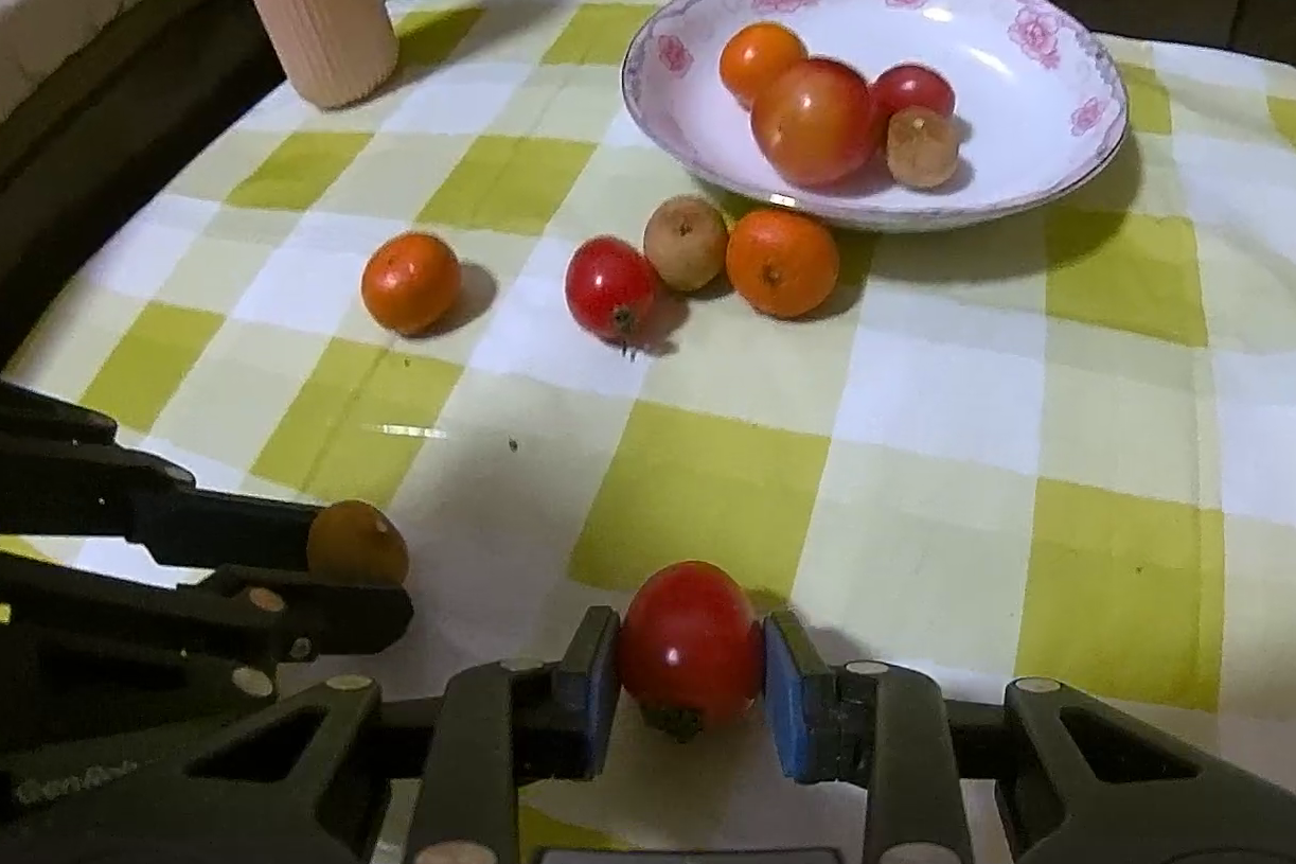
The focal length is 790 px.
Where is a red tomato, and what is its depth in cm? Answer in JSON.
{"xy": [688, 644], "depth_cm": 13.6}
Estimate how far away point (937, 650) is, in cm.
17.8
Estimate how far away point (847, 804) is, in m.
0.161
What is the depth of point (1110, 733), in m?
0.076
